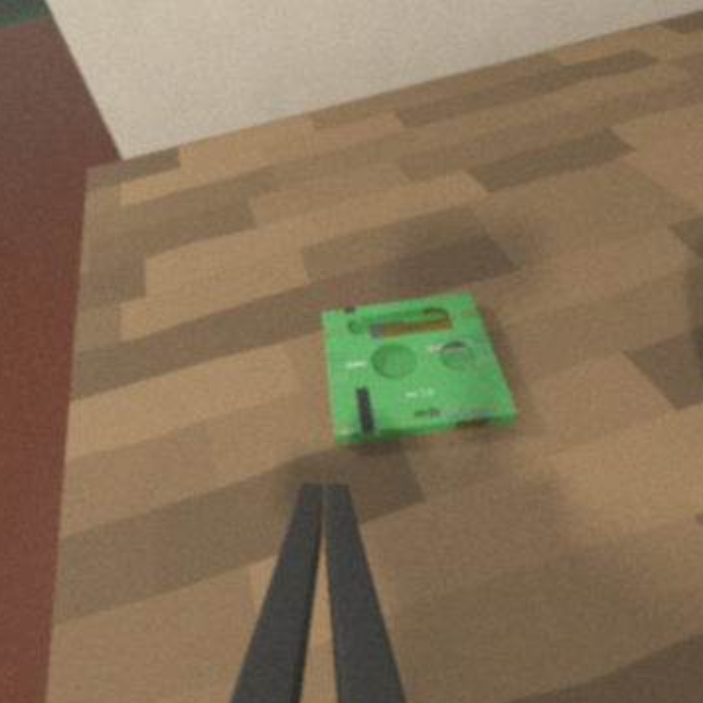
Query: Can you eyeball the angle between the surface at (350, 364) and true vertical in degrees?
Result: 90°
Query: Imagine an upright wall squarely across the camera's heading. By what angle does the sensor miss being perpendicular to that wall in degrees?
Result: 37°
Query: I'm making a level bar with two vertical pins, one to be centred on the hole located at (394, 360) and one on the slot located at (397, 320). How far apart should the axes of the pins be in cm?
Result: 3 centimetres
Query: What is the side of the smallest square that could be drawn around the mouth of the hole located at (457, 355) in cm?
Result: 2 centimetres
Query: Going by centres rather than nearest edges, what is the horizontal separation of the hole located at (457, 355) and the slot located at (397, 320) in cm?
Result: 4 centimetres
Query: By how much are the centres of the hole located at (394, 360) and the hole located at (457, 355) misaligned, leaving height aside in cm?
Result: 3 centimetres
